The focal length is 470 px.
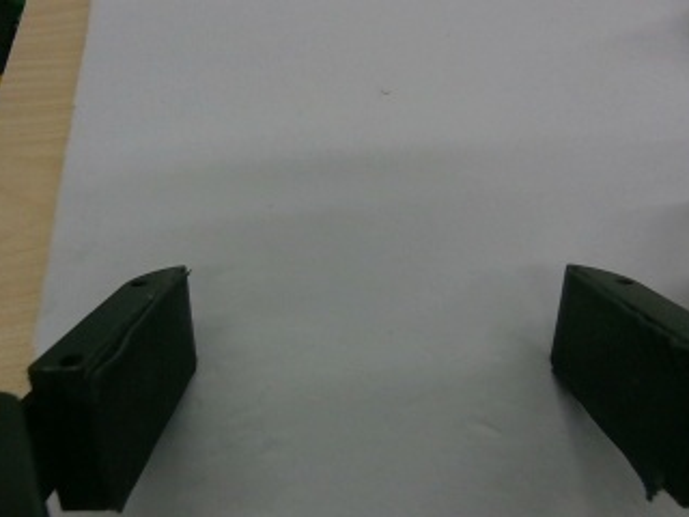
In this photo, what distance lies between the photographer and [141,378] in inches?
2.79

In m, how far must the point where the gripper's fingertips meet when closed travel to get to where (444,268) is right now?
0.017

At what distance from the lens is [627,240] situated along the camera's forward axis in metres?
0.110

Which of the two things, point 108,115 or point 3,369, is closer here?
point 3,369

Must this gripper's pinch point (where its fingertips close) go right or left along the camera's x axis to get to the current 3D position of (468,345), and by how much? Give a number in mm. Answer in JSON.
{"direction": "right", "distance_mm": 20}

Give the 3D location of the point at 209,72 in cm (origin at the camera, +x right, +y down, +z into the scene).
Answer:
(-4.3, -5.9, 14.8)

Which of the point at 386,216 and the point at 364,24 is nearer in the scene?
the point at 386,216

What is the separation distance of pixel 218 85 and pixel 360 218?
66 millimetres

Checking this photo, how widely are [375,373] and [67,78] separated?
0.157m

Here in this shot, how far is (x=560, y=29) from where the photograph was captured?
0.520ft

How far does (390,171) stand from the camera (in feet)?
0.425

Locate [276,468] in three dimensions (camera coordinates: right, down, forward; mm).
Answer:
(-13, 42, 92)

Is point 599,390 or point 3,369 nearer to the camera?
point 599,390

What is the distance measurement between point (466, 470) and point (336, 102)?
10.5cm

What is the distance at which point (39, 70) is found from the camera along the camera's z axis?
0.566 ft

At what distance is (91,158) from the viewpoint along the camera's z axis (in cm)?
13.2

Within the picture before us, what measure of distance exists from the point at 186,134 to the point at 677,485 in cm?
13.4

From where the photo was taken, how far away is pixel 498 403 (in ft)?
0.306

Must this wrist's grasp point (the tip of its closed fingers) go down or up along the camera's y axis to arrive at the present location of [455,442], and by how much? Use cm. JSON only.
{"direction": "down", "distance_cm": 3.0}

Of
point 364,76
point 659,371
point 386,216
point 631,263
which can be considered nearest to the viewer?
point 659,371

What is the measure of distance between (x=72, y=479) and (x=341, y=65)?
13.1cm

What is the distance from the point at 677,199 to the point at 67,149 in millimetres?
171

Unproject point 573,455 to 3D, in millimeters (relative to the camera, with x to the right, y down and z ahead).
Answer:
(46, 40, 94)

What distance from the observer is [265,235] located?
4.71 inches

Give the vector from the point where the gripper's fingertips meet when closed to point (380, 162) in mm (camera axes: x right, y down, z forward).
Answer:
(2, -34, 17)

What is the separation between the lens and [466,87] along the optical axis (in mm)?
145

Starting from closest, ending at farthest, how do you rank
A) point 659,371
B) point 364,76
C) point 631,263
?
point 659,371 < point 631,263 < point 364,76
